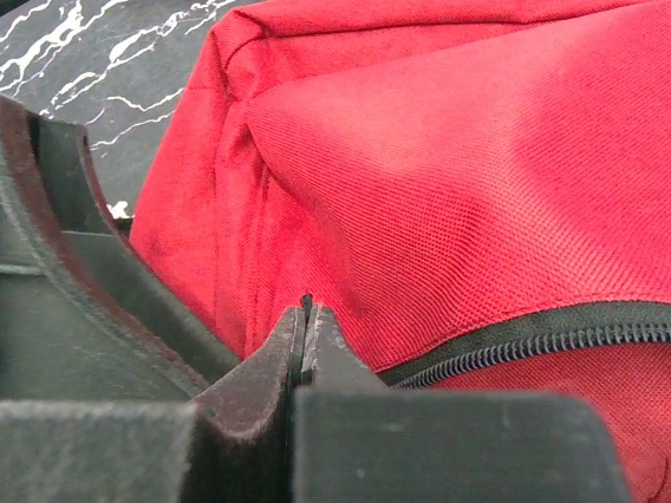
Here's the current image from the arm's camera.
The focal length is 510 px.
estimated depth of the point at 11,30 = 39.0 centimeters.
depth to the point at 529,259 = 11.5 centimeters.
the point at 67,306 z distance from camera = 12.0 centimeters.
depth margin the point at 199,358 over the point at 1,144 = 7.8 centimeters.
